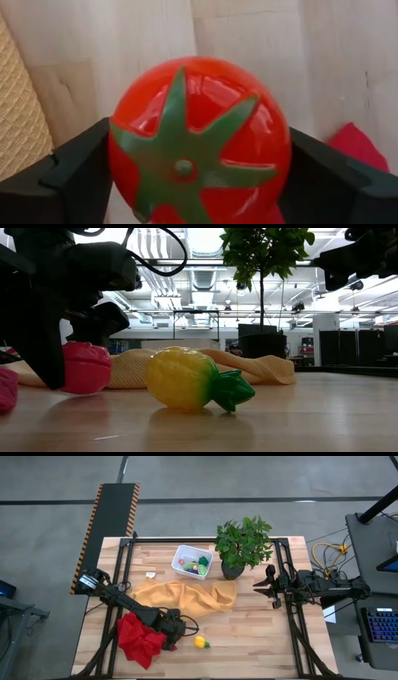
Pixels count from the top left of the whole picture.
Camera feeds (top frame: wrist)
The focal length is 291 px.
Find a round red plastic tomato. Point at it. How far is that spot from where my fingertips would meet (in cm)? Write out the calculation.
Where the fingertips would meet: pixel (188, 130), depth: about 11.0 cm
Round red plastic tomato: pixel (199, 143), depth: about 7.3 cm
Ahead = object depth - fingertip depth = 7.3 - 11.0 = -3.7 cm
Right of the fingertips: about 0.0 cm
Down from the fingertips: about -0.3 cm
Total distance = sqrt(ahead^2 + right^2 + down^2) = sqrt((-3.7)^2 + 0.0^2 + (-0.3)^2) = 3.7 cm
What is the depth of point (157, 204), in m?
0.078
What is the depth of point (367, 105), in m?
0.145
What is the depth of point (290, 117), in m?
0.142
